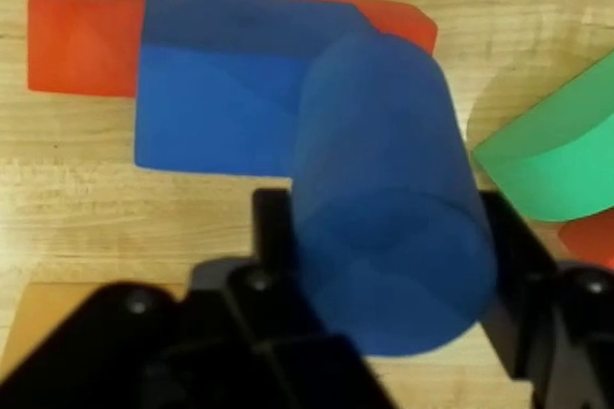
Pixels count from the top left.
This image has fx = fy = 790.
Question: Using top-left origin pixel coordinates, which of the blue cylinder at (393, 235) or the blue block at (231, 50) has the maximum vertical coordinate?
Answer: The blue cylinder.

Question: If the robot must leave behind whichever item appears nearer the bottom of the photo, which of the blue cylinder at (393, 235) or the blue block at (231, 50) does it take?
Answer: The blue block.

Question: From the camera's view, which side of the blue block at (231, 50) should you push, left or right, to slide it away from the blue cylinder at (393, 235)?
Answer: Right.

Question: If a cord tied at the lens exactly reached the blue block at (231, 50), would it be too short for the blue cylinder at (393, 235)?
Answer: No.

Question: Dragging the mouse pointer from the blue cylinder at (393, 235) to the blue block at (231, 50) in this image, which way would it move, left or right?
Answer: Left.

